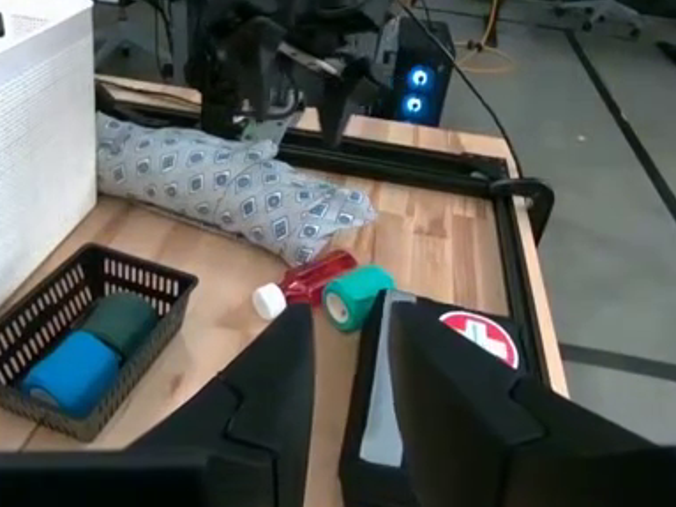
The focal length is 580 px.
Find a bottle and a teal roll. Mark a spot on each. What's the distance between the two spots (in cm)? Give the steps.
Bottle: pixel (306, 278), depth ≈ 53.2 cm
Teal roll: pixel (353, 290), depth ≈ 49.7 cm
Gap across the image ≈ 4.2 cm
Depth gap = 53.2 − 49.7 = 3.5 cm
Total distance = √(gap across the image² + depth gap²) = √(4.2² + 3.5²) = 5.5 cm
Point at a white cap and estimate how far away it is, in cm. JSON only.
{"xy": [267, 299], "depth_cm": 50.4}
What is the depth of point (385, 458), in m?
0.350
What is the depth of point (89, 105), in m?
0.558
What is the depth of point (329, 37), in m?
0.495
